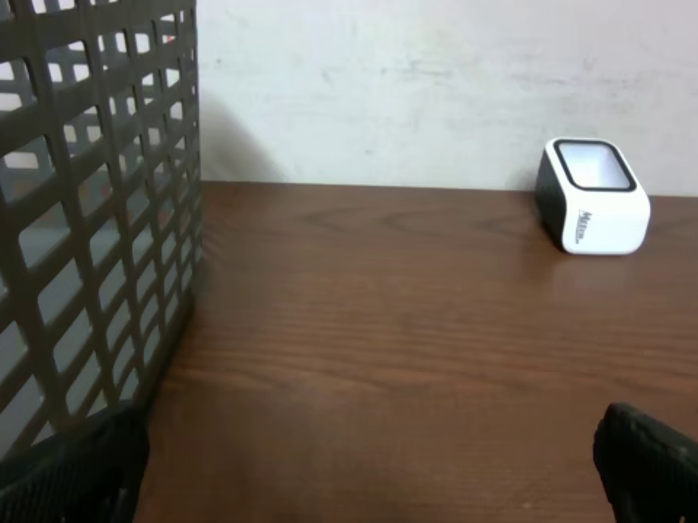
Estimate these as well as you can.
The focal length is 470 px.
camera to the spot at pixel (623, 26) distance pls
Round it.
I'd estimate 51 cm.
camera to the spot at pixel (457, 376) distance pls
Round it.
I'd estimate 34 cm.
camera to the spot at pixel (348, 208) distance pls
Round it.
I'd estimate 56 cm.
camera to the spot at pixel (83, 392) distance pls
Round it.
I'd estimate 19 cm.
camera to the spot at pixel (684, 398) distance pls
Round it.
I'd estimate 32 cm.
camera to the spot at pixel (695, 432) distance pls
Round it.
I'd estimate 30 cm.
